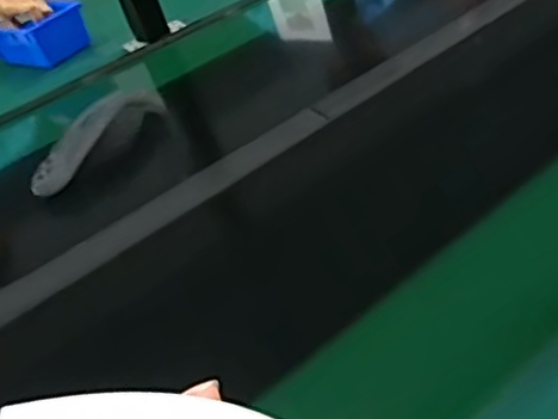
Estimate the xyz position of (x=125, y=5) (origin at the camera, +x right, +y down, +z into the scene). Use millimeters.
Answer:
(-245, -332, 1184)

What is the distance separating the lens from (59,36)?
48.71 inches

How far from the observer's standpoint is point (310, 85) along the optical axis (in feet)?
6.332

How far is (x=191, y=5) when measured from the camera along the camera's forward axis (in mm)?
1636

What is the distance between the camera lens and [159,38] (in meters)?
1.222

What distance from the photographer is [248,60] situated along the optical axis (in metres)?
1.865

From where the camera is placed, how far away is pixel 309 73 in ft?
6.293

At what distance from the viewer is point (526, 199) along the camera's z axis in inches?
27.34

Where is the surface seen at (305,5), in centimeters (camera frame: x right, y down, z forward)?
(5.4, -41.8, 144.8)

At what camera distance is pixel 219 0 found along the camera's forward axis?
162.5 centimetres

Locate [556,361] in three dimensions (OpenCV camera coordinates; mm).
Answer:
(194, 106, 498)

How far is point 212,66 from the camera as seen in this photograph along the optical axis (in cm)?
182.8
